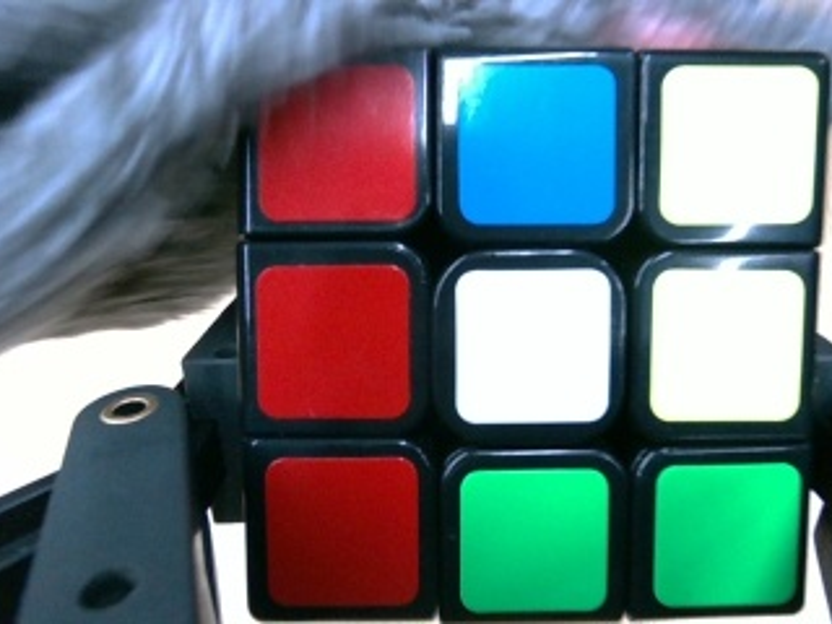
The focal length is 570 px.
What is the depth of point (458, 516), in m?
0.07
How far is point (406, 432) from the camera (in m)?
0.07
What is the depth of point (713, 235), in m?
0.07
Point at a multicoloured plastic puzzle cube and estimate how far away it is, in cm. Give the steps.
Pixel: (529, 256)
Endpoints: (243, 334), (812, 334)
Span in pixels = 812 - 243 = 569 px
Physical span: about 7.2 cm
Depth = focal length * physical span / span in pixels = 570 * 7.2 / 569 = 7.2 cm
